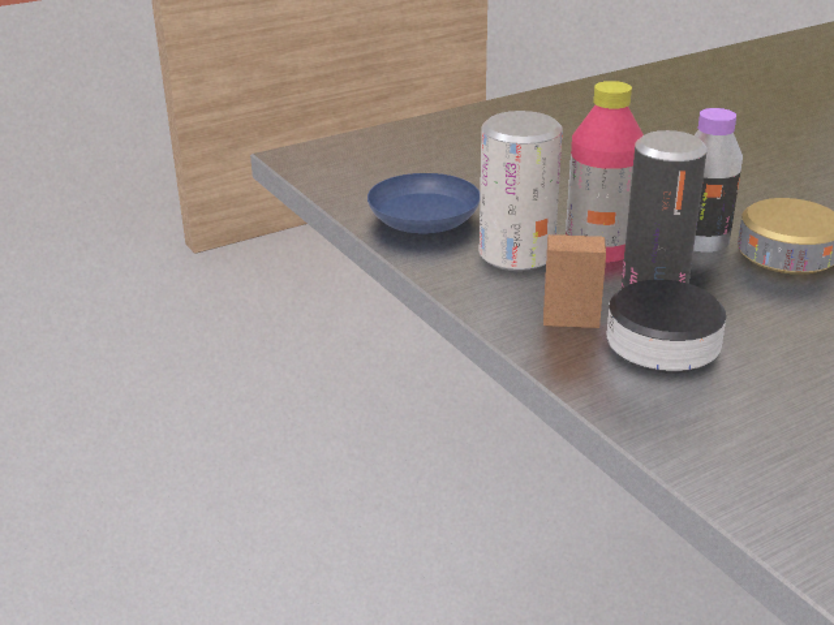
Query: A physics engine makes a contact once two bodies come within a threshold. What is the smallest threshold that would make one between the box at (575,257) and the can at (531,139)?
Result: 2.4 inches.
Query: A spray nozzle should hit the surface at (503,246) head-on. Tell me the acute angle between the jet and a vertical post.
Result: 90°.
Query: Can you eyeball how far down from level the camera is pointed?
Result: 31°.
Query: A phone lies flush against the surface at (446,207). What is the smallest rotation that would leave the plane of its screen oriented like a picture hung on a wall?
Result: 90°.
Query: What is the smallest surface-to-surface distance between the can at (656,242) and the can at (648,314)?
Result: 0.2 inches.
